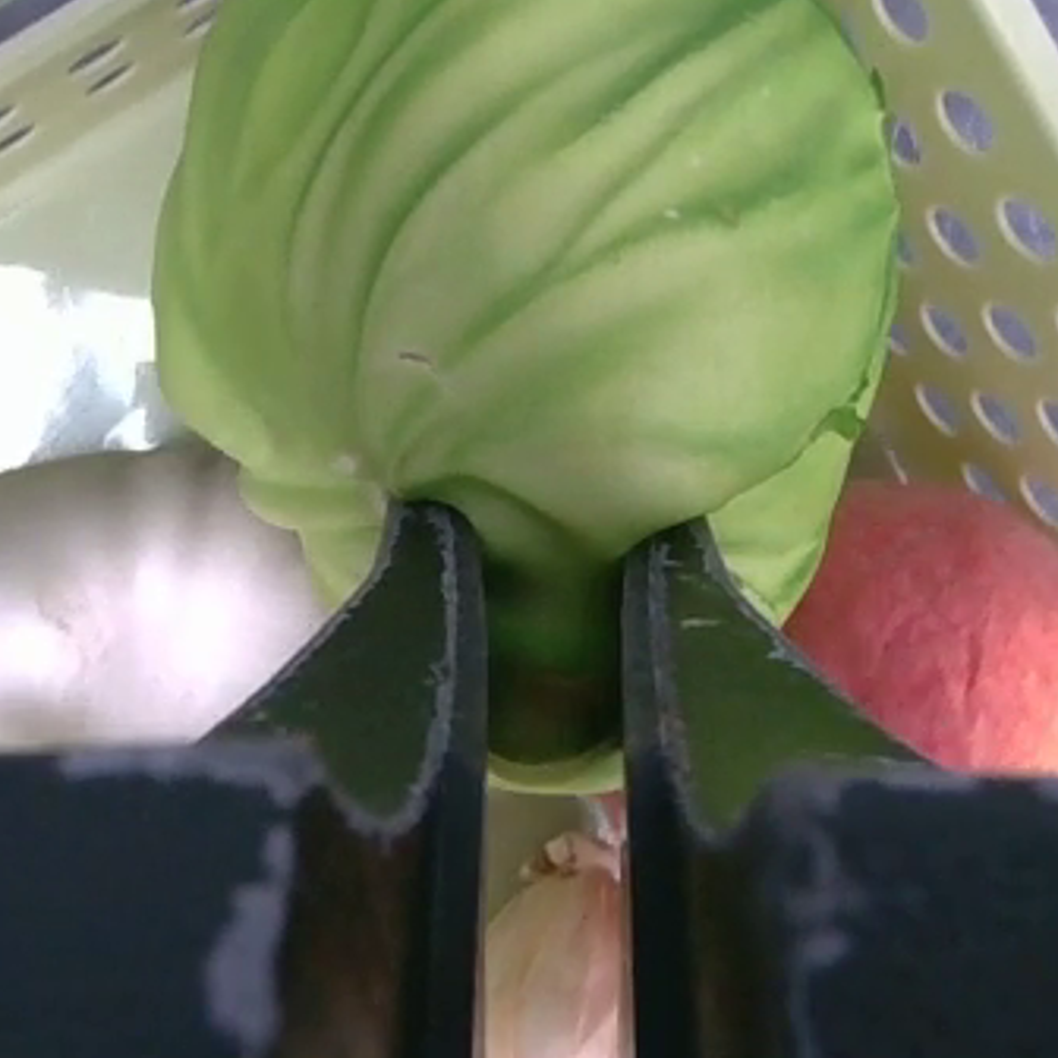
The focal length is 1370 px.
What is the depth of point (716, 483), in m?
0.117
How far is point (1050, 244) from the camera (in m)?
0.154
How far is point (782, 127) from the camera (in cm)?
12.4
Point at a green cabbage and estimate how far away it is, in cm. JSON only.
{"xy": [536, 199], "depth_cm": 11.6}
